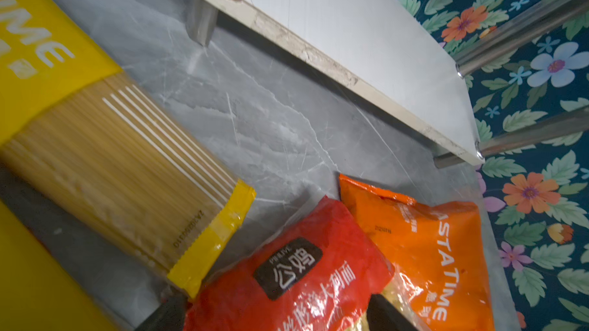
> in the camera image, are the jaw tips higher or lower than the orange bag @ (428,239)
Lower
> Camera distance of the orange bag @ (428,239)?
Approx. 23.2 cm
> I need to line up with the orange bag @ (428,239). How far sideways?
Right: 15.8 cm
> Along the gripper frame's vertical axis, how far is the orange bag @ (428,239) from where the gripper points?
Down: 6.8 cm
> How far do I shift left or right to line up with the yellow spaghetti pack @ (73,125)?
Left: 12.1 cm
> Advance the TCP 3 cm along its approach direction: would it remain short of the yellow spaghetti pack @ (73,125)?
Yes
